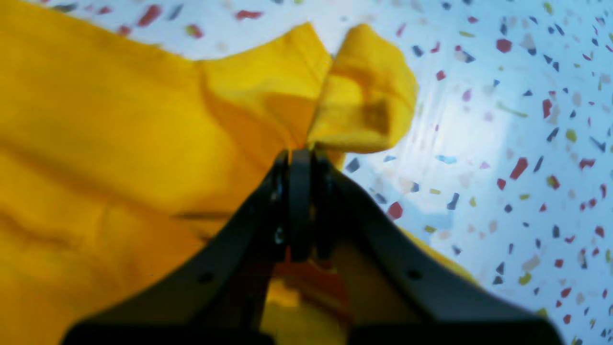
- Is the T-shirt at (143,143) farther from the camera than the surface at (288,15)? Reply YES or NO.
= NO
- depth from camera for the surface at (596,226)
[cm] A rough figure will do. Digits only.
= 23
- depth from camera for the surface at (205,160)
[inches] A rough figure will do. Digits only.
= 7
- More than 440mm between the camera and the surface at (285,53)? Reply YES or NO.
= NO
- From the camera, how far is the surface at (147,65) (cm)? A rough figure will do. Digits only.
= 18
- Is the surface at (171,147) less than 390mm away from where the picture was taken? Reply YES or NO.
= YES
